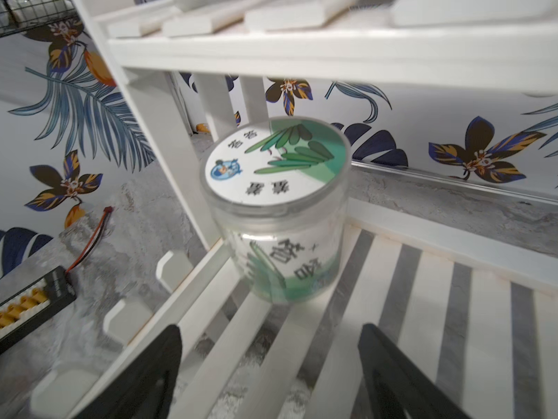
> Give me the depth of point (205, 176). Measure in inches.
5 inches.
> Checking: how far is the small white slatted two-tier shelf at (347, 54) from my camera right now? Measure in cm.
Its depth is about 5 centimetres.
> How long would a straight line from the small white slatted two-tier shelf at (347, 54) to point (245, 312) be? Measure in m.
Around 0.15 metres.
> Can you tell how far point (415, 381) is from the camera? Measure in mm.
Maybe 67 millimetres.
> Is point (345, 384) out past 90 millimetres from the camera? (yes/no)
Yes
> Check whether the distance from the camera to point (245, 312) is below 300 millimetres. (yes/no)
Yes
